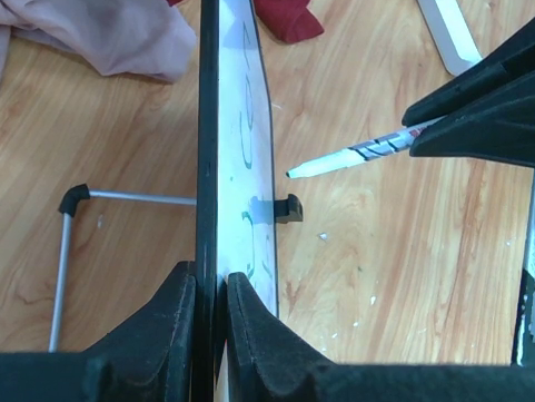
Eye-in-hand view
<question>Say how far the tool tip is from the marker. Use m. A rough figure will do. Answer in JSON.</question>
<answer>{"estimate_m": 0.13}</answer>
